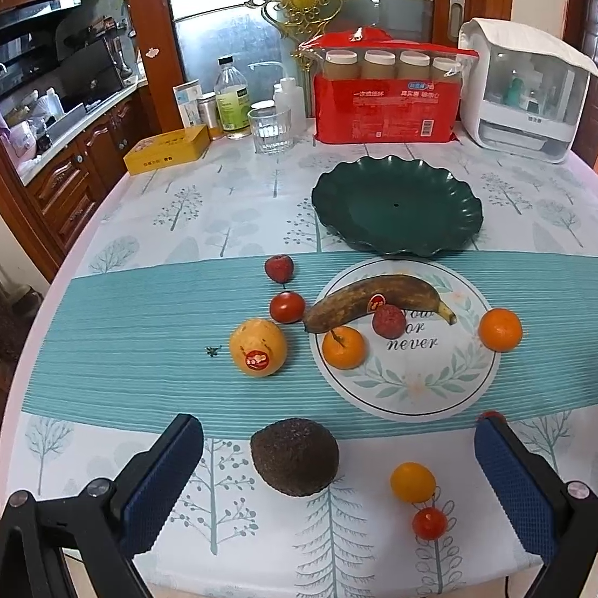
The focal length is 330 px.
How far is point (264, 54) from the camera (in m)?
0.578
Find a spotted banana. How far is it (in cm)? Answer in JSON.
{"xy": [380, 302], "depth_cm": 33.3}
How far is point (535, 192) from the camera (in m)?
0.501
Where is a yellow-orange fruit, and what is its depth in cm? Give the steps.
Pixel: (258, 347)
Edge pixels: (237, 327), (279, 369)
Size in the image = √((279 - 237)² + (369 - 327)²) = 59 px
Physical size ≈ 5.3 cm
Depth = focal length · physical size / size in the image = 330 · 5.3 / 59 = 29.6 cm
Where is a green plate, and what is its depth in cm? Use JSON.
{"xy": [445, 228], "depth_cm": 42.4}
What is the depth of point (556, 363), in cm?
30.9
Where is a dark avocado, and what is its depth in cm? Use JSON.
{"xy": [294, 456], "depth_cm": 22.0}
